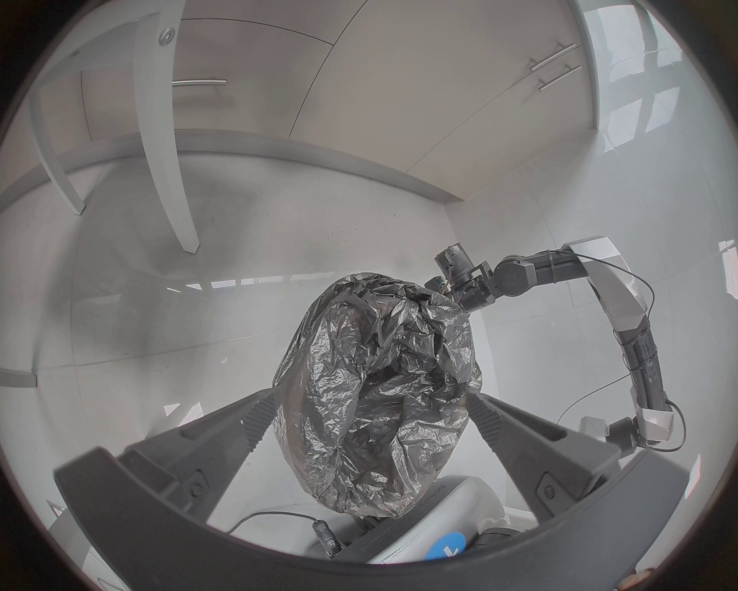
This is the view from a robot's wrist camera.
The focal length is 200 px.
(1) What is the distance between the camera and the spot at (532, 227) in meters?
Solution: 0.638 m.
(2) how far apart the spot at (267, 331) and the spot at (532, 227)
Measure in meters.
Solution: 0.959 m.
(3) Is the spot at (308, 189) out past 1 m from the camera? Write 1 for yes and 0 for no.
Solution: 0
